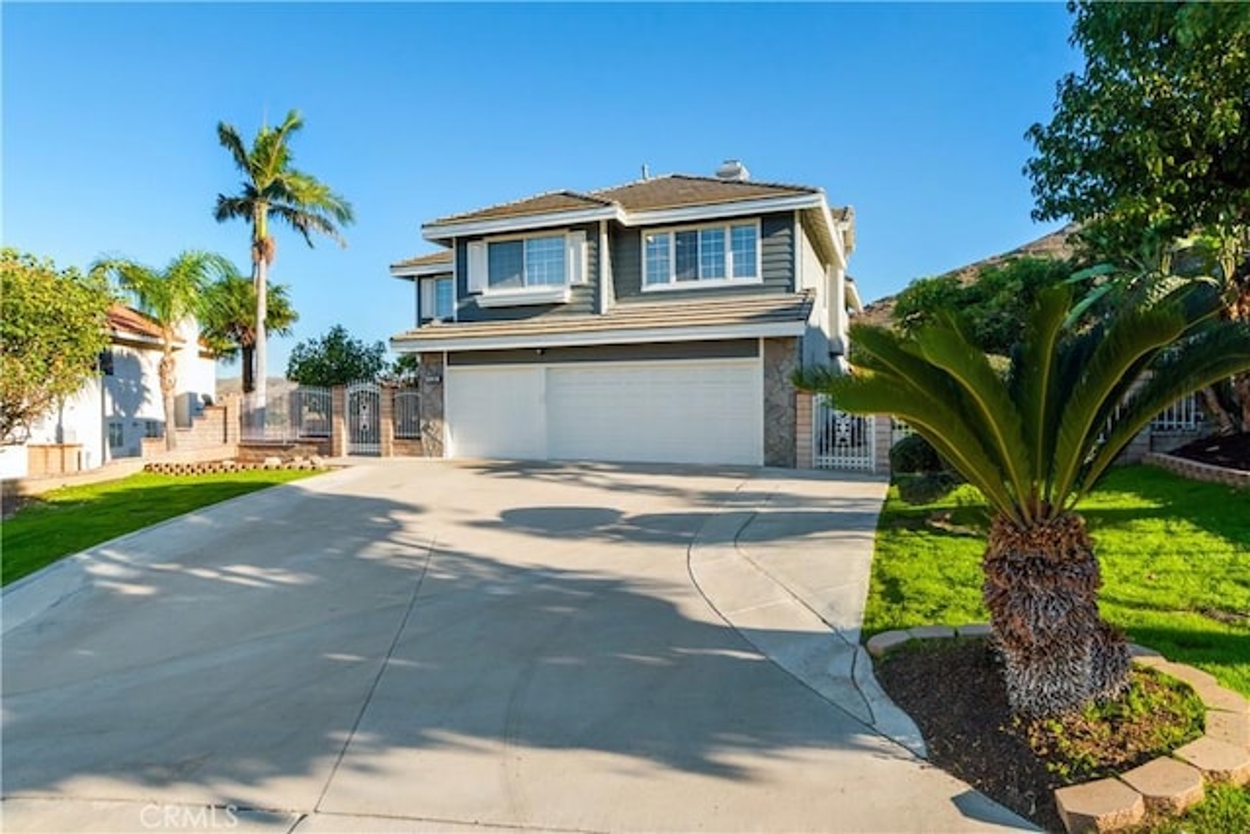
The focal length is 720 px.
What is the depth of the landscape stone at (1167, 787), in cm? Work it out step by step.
Endpoints: (1125, 772), (1200, 801)
Physical size ≈ 36.9 cm
Apparent size = √((1200 - 1125)² + (801 - 772)²) = 80 px
Depth = focal length × physical size / apparent size = 720 × 36.9 / 80 = 332.1 cm
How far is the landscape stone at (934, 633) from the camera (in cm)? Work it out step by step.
Endpoints: (909, 633), (955, 631)
Physical size ≈ 34.1 cm
Apparent size = √((955 - 909)² + (633 - 631)²) = 46 px
Depth = focal length × physical size / apparent size = 720 × 34.1 / 46 = 533.7 cm
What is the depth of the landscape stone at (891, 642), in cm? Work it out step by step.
Endpoints: (868, 653), (909, 631)
Physical size ≈ 34.3 cm
Apparent size = √((909 - 868)² + (653 - 631)²) = 47 px
Depth = focal length × physical size / apparent size = 720 × 34.3 / 47 = 525.4 cm
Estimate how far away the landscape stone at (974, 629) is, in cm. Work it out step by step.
Endpoints: (956, 630), (991, 629)
Physical size ≈ 25.9 cm
Apparent size = √((991 - 956)² + (630 - 629)²) = 35 px
Depth = focal length × physical size / apparent size = 720 × 25.9 / 35 = 532.8 cm
